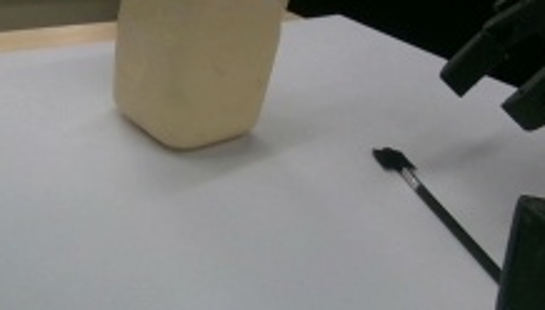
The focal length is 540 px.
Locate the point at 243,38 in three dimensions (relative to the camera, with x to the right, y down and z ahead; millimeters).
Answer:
(-18, -67, 319)

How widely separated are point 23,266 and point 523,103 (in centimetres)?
26.4

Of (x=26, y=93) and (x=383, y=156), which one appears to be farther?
(x=383, y=156)

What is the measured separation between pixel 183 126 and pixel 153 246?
0.302ft

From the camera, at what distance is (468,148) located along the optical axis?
0.449m

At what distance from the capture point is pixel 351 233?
12.21 inches

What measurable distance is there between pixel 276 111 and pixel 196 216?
16.1 centimetres

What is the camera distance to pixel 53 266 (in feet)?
0.756

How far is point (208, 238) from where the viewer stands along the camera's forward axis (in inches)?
10.81

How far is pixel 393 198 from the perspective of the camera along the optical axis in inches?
13.95

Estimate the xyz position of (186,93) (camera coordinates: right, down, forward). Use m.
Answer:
(-0.051, -0.036, 0.315)

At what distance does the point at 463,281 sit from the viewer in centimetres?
29.8

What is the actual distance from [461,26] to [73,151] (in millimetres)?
987

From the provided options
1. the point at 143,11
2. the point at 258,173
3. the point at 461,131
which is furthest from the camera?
the point at 461,131

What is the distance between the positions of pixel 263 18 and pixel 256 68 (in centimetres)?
3.2

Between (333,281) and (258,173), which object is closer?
(333,281)

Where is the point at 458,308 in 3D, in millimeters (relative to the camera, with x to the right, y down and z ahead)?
(89, 75, 277)

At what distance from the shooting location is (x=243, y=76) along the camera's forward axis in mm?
337

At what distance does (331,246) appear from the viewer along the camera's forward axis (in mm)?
295

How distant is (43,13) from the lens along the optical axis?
5.251 ft

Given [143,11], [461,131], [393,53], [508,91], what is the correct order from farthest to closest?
[393,53] > [508,91] > [461,131] > [143,11]

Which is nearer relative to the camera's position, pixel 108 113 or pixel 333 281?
pixel 333 281

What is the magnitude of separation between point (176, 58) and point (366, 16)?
1066mm
